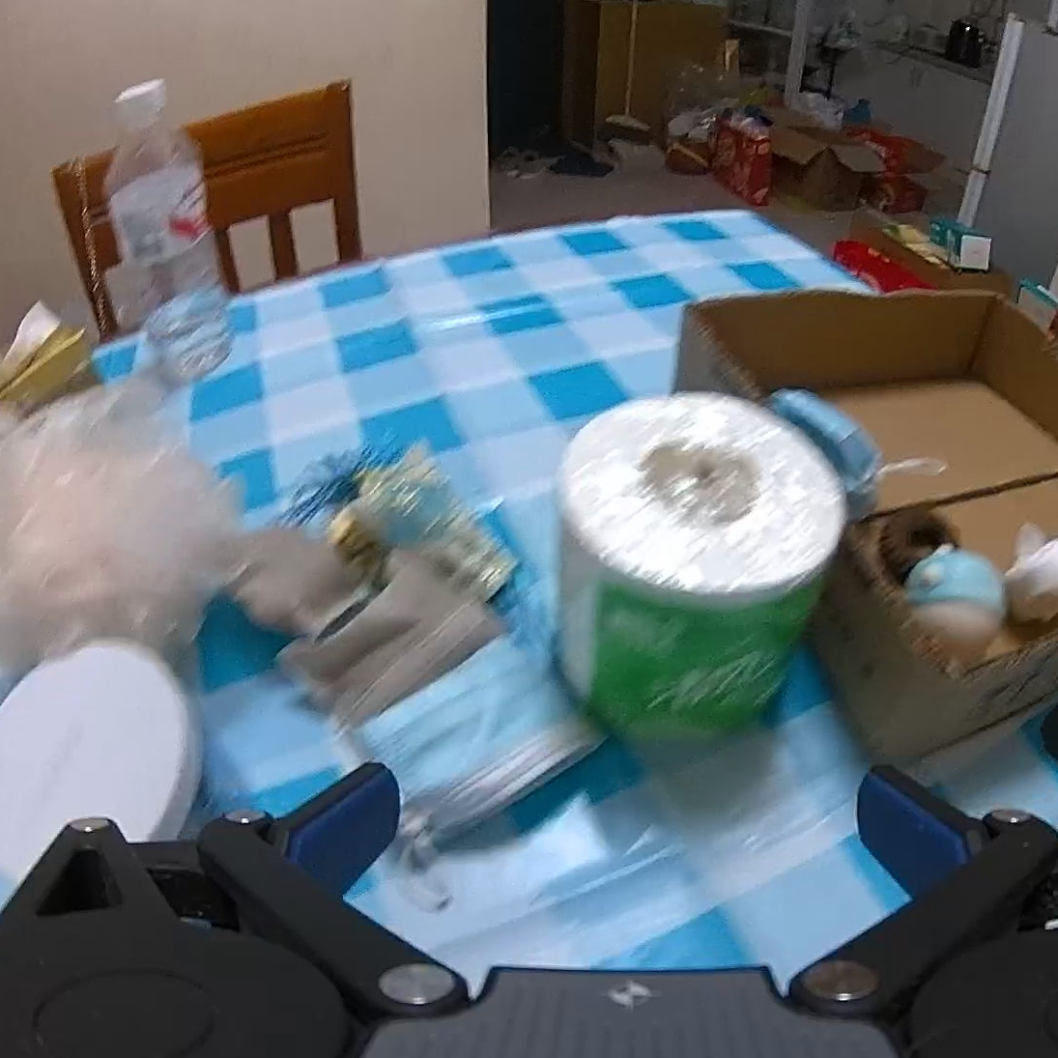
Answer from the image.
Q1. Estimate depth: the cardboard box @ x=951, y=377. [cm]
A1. about 47.7 centimetres

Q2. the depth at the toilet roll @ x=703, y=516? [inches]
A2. about 9.2 inches

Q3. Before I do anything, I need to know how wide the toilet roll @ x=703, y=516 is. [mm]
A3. about 88 millimetres

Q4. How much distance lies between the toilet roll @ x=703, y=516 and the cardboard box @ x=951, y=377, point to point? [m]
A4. about 0.353 metres

